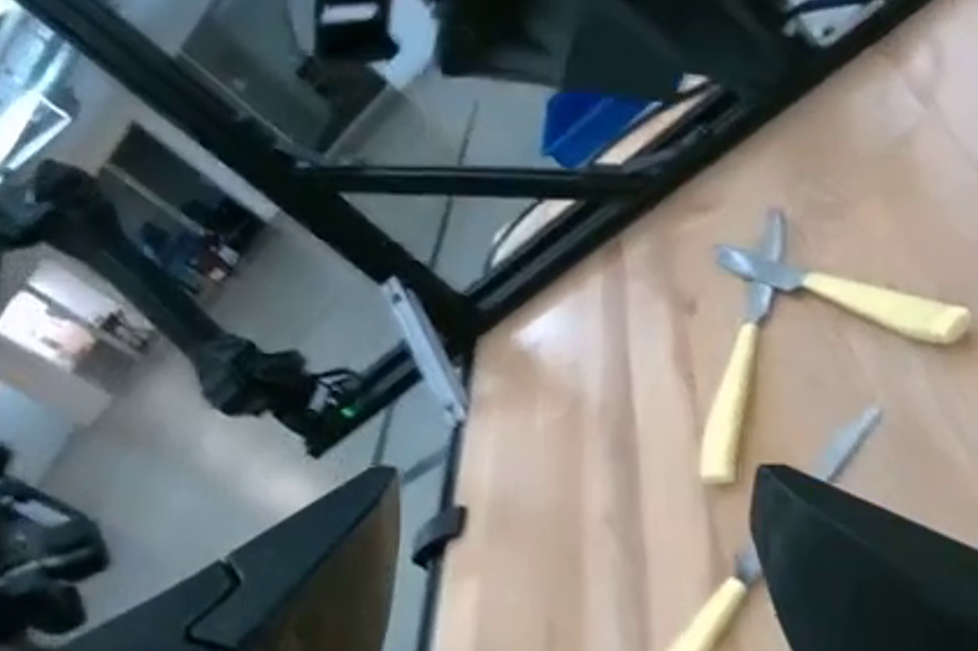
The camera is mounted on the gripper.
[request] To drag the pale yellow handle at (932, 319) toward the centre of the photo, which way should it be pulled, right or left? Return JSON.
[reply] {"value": "left"}
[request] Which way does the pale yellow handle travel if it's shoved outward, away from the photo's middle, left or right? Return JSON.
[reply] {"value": "right"}
